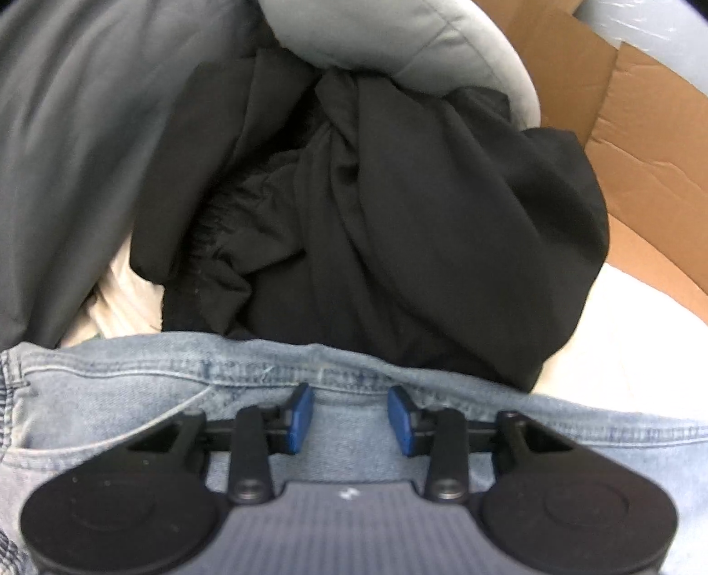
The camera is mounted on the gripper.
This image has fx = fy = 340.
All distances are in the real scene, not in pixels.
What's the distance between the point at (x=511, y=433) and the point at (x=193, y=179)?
Around 16.8 cm
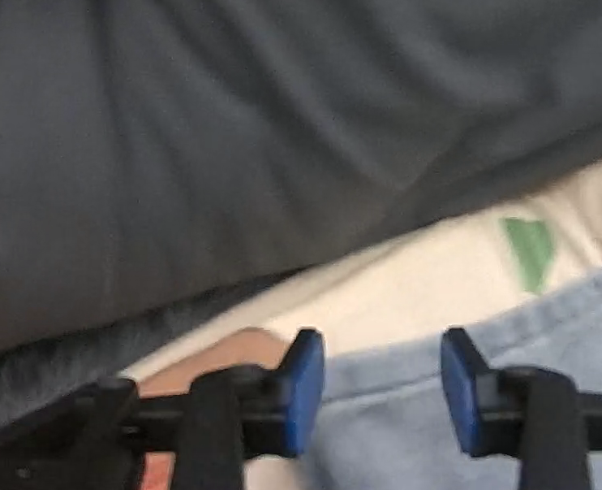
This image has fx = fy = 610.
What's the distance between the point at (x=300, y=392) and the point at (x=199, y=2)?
Around 15.3 cm
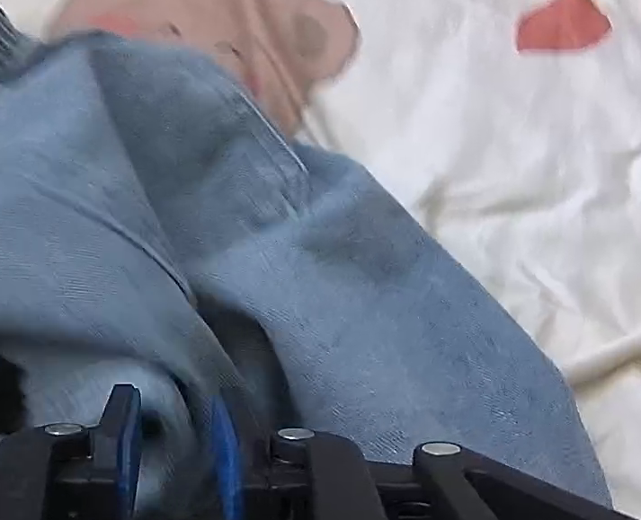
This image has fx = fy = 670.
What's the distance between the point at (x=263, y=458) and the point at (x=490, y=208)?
Around 26.4 cm
